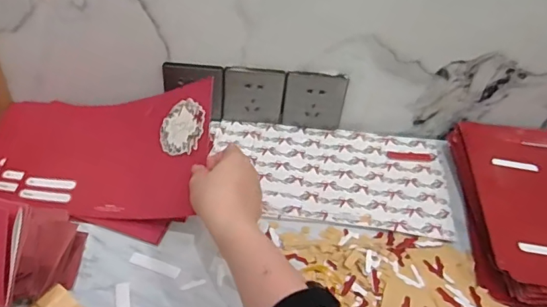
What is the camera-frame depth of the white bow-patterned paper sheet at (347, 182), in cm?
64.8
